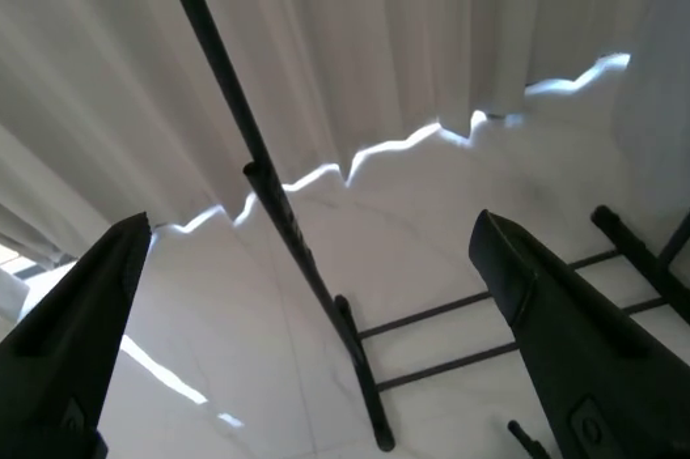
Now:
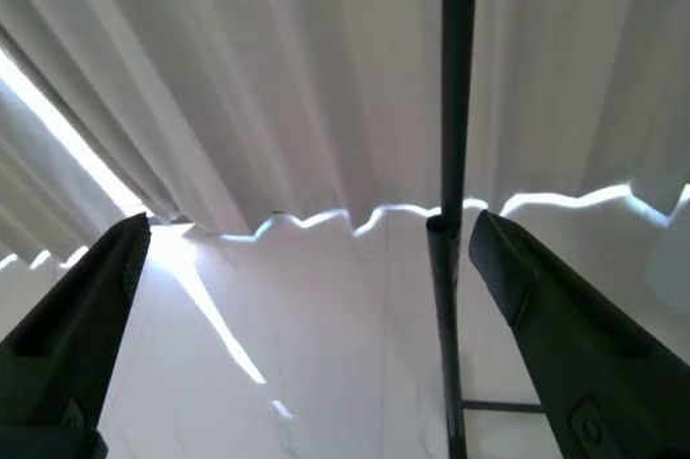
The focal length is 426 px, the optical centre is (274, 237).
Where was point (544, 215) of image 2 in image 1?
[385, 160]
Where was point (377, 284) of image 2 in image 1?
[265, 261]
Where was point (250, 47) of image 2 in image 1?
[79, 71]
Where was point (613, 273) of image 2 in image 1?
[444, 193]
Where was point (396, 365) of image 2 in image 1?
[298, 324]
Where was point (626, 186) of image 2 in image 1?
[436, 121]
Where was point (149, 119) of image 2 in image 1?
out of view
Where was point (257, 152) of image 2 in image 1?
[119, 171]
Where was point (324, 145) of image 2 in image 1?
[180, 148]
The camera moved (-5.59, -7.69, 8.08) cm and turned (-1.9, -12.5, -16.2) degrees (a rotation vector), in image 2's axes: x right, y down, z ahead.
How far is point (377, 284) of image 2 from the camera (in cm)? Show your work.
Same point in image 1: (265, 261)
Lens distortion: small
Without the rotation = (265, 261) rotated by (1.9, 12.5, 16.2) degrees = (353, 257)
Parallax in y = 257 - 284 = -27 px
Pixels from centre = 257 - 237 = 20 px
Depth = (focal length × move down - pixels from centre × move ahead) / parallax = (426 × (-7.69) - 20 × 8.08) / (-27) = (-3275.94 - 161.6) / (-27) = -3437.54 / (-27) = 127.3 cm
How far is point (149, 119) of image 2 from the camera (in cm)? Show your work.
Same point in image 1: out of view, so can't triangulate
Depth by eye ≈ 123.3 cm
